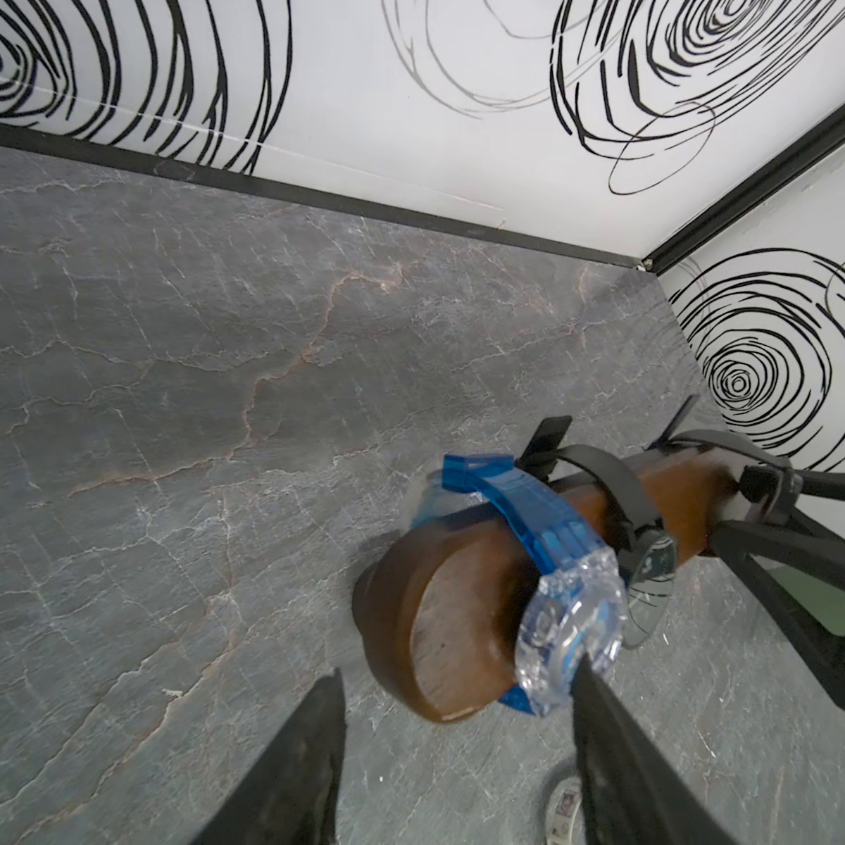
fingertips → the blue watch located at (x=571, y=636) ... 3.8 cm.
